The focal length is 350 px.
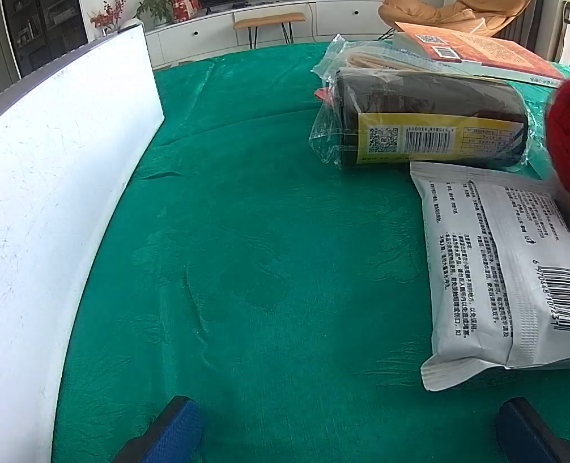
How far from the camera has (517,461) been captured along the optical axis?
7.1 centimetres

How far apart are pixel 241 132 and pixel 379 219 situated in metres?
0.147

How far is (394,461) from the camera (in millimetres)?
93

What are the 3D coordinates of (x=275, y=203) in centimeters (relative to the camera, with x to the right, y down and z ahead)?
(-0.6, -1.6, 20.2)

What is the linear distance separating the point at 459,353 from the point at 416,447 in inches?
1.42

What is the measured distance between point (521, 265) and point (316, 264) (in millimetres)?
91

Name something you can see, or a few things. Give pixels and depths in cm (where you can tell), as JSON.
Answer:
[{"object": "bare green cloth", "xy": [286, 279], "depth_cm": 16.0}, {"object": "white sealed packet", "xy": [513, 273], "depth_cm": 11.1}, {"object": "white upright panel", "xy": [3, 228]}, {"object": "dark wrapped package", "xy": [434, 120], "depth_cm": 17.5}]

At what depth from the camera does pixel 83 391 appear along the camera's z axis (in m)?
0.134

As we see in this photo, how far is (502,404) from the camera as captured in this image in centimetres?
9.8

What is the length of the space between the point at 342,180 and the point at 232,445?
15.6 cm

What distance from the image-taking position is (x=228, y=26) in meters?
2.456

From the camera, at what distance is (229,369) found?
13.0 cm

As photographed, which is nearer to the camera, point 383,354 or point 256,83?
point 383,354

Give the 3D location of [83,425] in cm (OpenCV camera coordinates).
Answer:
(-9.6, 7.9, 12.1)

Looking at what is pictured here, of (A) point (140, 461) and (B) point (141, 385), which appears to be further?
(B) point (141, 385)

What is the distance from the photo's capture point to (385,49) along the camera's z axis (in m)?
0.251

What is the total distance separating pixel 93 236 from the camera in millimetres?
204

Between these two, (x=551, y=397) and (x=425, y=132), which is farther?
(x=425, y=132)
